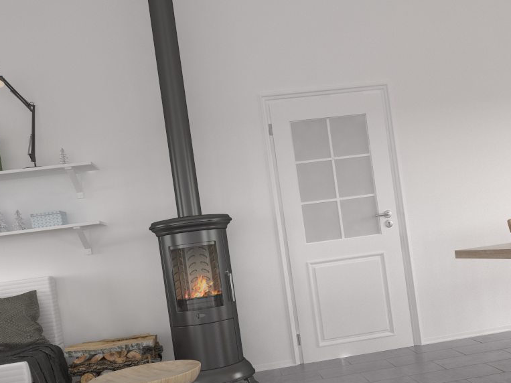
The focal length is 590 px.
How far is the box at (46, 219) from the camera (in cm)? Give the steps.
Edge pixels: (31, 221), (66, 217)
Real size ≈ 25.0 cm
Apparent size = √((66 - 31)² + (221 - 217)²) = 35 px
Depth = focal length · real size / apparent size = 590 · 25.0 / 35 = 421.4 cm
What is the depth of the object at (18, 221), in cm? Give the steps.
Edge pixels: (17, 209), (19, 230)
Real size ≈ 14.5 cm
Apparent size = √((19 - 17)² + (230 - 209)²) = 21 px
Depth = focal length · real size / apparent size = 590 · 14.5 / 21 = 407.4 cm
